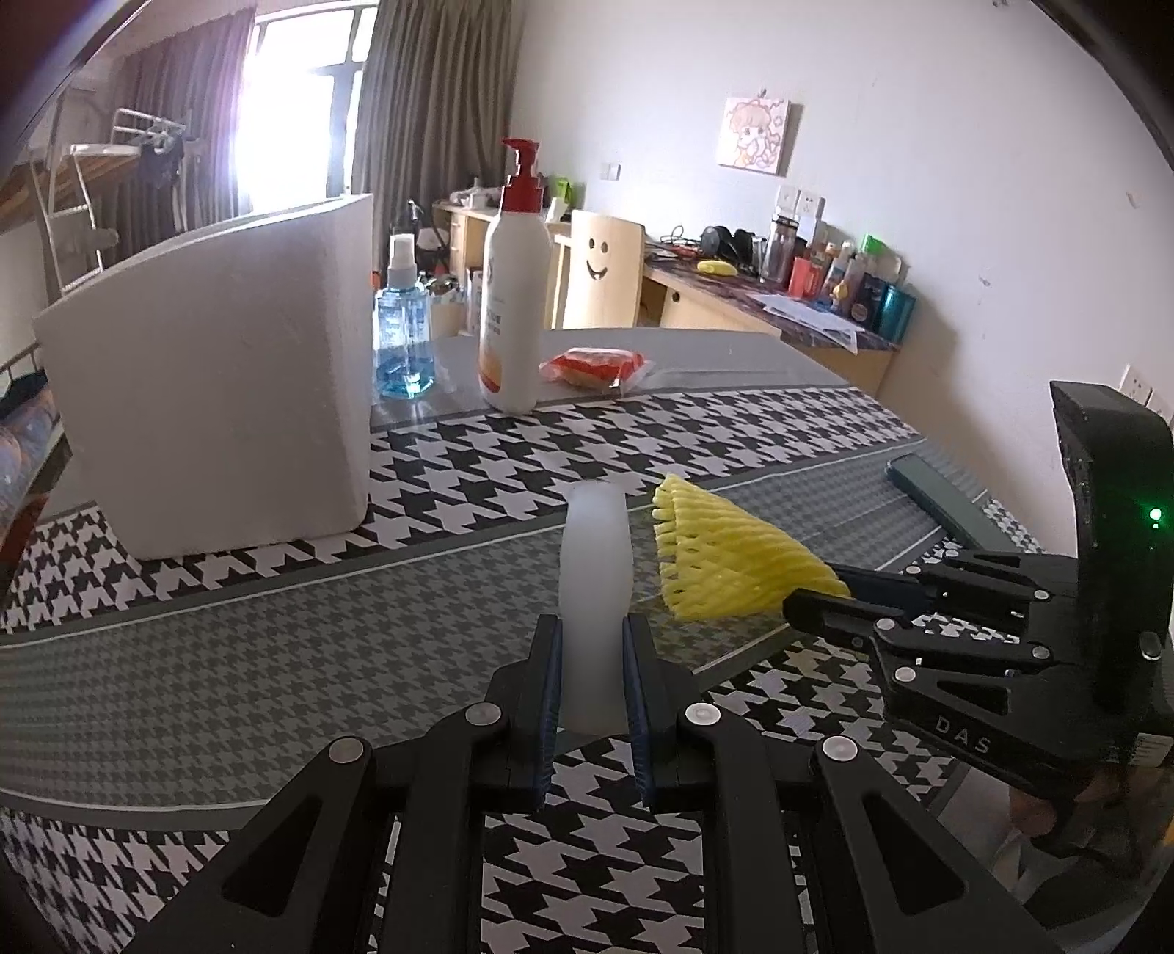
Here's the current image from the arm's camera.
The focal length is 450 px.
**If a person looks straight into the lens, is the red packet at (594, 364) on their left side relative to the blue spray bottle at (402, 330)?**
yes

**Starting your eye at the white foam strip in the image and moving it to the blue spray bottle at (402, 330), does your gaze move right or left?**
left

**Does the white foam strip fail to be nearer the lens than the red packet at (594, 364)?**
no

